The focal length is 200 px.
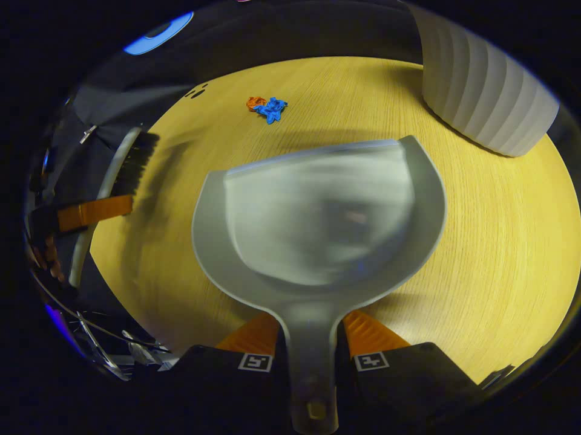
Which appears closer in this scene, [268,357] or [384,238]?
[268,357]

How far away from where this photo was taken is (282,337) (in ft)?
0.29

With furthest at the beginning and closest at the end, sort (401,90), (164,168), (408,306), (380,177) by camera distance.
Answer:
1. (164,168)
2. (401,90)
3. (380,177)
4. (408,306)

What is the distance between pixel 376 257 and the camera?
13.7cm

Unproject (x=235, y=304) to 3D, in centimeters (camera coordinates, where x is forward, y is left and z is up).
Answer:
(16.1, 5.4, -9.3)

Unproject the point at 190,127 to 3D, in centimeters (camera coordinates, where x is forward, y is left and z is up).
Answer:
(32.7, 21.8, 21.6)

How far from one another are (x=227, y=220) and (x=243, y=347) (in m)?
0.14

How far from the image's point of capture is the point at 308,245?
15.8 cm

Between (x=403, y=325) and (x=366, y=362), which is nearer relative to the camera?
(x=366, y=362)

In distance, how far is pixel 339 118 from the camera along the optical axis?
20.5 cm

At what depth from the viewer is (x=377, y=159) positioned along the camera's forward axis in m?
0.16

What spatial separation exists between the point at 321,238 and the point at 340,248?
0.061ft

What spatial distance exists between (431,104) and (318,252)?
24.5 centimetres

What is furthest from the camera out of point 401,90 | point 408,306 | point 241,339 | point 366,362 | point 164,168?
point 164,168

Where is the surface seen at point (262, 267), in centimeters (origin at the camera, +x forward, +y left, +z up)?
(16.2, 2.5, -5.0)

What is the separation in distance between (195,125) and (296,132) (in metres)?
0.25

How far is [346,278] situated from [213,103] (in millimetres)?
470

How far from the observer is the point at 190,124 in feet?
1.09

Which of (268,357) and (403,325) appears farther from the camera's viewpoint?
(403,325)

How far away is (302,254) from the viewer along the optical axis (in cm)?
15.7

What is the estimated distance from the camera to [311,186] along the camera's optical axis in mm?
173

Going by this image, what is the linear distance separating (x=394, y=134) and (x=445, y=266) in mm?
161

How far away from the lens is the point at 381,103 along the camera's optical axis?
19.7cm
